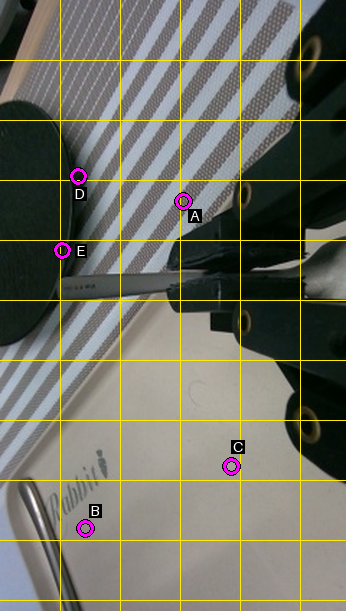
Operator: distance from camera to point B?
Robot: 9.3 in
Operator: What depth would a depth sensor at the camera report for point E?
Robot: 8.8 in
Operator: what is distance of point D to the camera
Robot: 9.7 in
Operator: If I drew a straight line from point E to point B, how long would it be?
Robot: 8.2 in
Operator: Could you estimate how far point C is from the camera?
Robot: 6.8 in
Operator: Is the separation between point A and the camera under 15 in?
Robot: Yes
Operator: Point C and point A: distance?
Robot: 6.2 in
